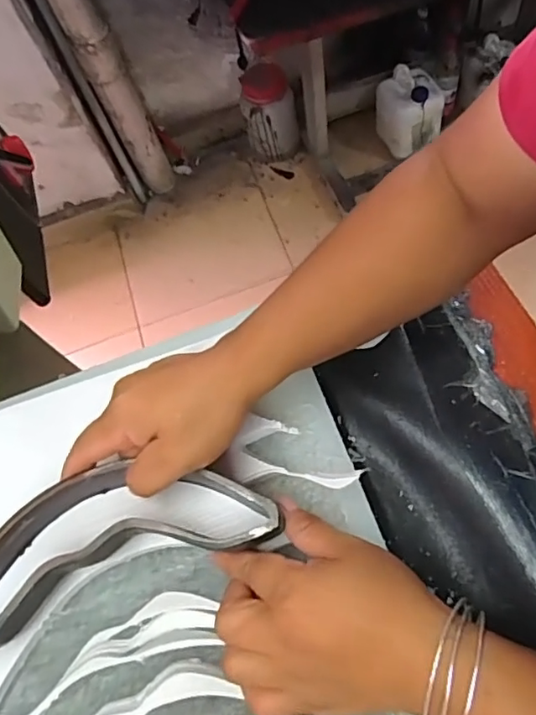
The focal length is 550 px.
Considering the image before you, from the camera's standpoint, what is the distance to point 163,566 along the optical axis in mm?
390

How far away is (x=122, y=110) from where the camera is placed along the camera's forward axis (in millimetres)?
1614

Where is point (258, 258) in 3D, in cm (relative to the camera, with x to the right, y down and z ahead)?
(-2.4, -32.9, 177.1)

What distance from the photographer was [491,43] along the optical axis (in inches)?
64.29

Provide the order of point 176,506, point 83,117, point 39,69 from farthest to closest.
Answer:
point 83,117 > point 39,69 > point 176,506

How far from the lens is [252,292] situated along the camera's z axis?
170.8 centimetres

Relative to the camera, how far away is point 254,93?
165.8 centimetres

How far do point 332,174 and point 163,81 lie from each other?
1.983ft

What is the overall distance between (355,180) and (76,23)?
2.930 ft

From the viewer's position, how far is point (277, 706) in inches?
12.40

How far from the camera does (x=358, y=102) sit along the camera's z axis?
5.692 feet

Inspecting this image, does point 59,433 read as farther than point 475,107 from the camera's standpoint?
Yes

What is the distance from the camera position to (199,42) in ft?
5.27

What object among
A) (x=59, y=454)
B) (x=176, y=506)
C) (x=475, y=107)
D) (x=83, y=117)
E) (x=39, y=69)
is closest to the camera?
(x=475, y=107)

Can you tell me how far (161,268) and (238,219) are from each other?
30.9 centimetres

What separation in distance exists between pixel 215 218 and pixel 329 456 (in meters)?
1.57

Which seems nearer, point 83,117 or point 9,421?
point 9,421

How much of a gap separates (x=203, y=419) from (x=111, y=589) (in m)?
0.14

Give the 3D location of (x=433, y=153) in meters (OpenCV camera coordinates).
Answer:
(0.109, -0.135, 0.339)

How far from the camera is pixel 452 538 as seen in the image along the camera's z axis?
1.284 ft

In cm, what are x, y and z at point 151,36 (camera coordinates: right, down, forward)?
(-33.5, -94.0, 155.7)

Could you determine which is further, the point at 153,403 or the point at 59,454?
the point at 59,454

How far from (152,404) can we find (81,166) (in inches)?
62.40
